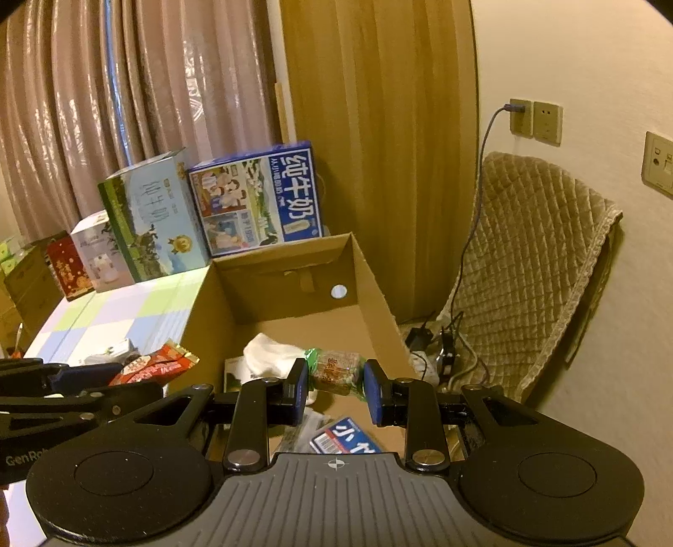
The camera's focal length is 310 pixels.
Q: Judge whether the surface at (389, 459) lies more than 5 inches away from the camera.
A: nope
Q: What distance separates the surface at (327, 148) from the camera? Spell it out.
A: twenty-eight inches
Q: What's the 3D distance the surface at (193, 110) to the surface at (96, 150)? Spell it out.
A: twenty-four inches
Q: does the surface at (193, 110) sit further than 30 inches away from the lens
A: yep
